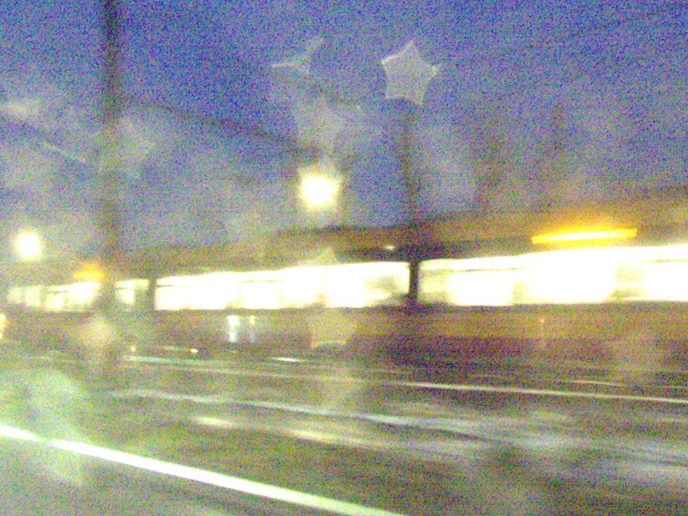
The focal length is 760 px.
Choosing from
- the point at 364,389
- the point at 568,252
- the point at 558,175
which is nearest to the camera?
the point at 364,389

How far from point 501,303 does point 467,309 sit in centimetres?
87

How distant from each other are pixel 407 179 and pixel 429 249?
49830 mm

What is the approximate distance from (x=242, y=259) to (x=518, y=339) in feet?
31.1

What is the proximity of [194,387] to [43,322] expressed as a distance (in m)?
18.7

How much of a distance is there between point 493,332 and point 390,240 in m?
3.61

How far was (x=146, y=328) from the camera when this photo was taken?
25351 millimetres

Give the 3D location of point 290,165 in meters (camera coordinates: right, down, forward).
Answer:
(-5.59, -9.46, 80.91)

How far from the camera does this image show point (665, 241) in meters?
13.9

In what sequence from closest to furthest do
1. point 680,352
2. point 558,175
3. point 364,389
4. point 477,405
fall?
point 477,405 < point 364,389 < point 680,352 < point 558,175

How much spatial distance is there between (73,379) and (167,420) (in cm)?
886

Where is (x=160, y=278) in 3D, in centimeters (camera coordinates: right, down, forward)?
(-599, 65, 2508)

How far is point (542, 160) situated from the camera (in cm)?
4349

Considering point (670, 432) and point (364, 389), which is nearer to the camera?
point (670, 432)

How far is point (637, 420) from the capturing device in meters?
8.64

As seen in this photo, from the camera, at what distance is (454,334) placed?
1689 cm

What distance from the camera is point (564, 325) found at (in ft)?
49.2

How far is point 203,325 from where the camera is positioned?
23260 millimetres

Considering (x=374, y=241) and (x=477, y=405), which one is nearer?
(x=477, y=405)

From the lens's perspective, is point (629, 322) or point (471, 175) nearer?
point (629, 322)

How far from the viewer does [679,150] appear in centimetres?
1365

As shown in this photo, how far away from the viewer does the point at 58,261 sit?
101 ft

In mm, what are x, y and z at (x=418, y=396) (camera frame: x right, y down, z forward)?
(1142, 2049, 11372)
